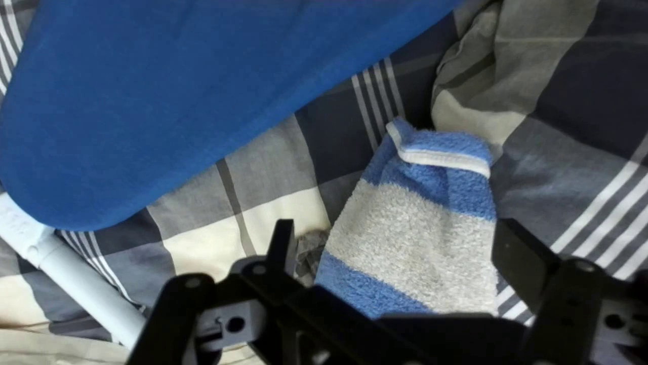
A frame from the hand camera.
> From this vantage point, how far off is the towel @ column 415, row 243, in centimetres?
25.3cm
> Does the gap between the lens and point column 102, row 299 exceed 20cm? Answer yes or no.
yes
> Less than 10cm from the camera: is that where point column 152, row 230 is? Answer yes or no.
no
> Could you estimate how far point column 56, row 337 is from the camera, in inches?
13.9in
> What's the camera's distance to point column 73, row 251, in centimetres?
35.1cm
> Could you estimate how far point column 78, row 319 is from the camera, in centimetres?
35.1cm
